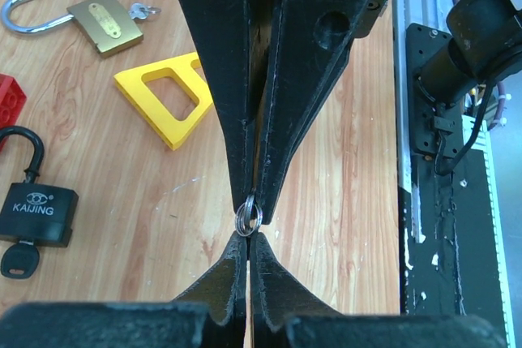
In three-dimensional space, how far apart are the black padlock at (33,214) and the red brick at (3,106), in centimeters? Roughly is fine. about 11 cm
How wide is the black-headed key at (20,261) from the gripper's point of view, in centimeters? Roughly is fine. about 3 cm
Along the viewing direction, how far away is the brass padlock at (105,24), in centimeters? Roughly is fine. about 37 cm
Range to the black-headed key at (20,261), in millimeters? about 279 mm
